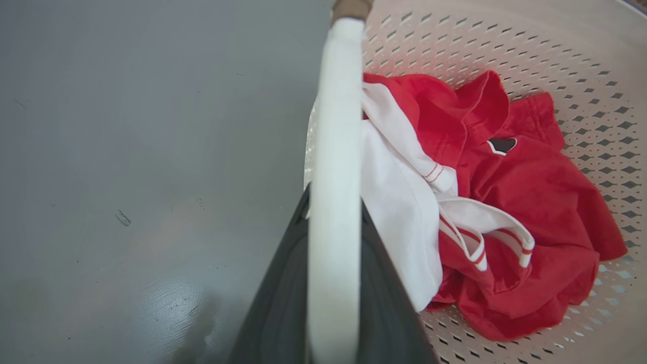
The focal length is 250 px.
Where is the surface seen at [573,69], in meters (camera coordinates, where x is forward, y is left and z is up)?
(0.188, -0.203, 0.085)

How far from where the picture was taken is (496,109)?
0.644 ft

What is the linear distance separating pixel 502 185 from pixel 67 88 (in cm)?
47.8

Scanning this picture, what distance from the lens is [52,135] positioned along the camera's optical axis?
274mm

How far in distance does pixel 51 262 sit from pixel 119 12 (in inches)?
12.11

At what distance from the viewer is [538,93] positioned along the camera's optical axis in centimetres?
22.0

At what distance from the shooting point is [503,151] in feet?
0.69

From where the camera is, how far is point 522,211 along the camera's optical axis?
199mm

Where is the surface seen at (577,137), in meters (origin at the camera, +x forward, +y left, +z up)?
(0.217, -0.236, 0.034)

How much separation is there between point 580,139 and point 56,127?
55.7cm

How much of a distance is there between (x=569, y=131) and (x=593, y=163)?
0.03 m

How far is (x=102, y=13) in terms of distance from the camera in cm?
28.9

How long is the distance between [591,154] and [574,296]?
125 mm

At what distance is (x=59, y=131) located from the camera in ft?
0.90

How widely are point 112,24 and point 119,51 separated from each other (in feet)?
0.13

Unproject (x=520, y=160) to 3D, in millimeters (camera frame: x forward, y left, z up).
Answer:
(209, -172, 12)

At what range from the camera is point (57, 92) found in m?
0.28

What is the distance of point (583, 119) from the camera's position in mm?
209
